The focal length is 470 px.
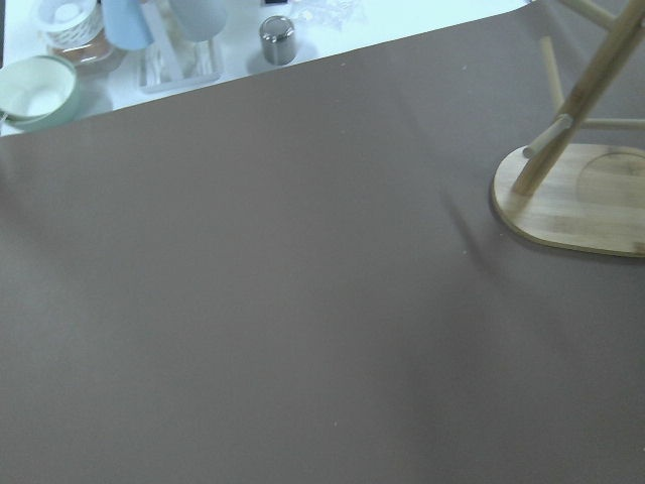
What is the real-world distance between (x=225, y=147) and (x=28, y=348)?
0.314 meters

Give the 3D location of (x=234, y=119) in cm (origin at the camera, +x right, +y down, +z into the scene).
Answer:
(-11.6, -16.4, 61.3)

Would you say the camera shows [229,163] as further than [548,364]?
Yes

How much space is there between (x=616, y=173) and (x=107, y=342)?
1.982 feet

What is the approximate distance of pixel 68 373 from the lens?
0.476 metres

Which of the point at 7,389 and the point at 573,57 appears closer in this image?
the point at 7,389

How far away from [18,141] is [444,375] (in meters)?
0.602

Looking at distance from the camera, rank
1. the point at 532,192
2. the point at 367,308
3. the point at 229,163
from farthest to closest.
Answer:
the point at 229,163 > the point at 532,192 > the point at 367,308

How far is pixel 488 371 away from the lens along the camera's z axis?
463 millimetres

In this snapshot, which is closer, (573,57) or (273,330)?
(273,330)

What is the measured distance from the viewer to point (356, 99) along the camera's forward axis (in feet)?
2.036

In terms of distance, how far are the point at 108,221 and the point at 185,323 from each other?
165mm

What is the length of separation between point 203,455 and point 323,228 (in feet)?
0.863

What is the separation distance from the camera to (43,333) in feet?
1.626

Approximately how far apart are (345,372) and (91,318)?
0.907 feet

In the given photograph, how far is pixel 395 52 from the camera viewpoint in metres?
0.654

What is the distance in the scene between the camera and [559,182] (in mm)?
546

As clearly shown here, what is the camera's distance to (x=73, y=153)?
1.965ft

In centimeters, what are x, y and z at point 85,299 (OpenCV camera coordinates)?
(-25.9, 6.0, 51.1)

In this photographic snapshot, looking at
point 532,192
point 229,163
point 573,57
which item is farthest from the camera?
point 573,57

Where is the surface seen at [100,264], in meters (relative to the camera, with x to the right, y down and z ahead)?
(-0.251, 0.022, 0.528)

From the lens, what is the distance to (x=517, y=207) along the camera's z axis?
53.1 centimetres

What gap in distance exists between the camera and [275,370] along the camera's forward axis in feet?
1.543
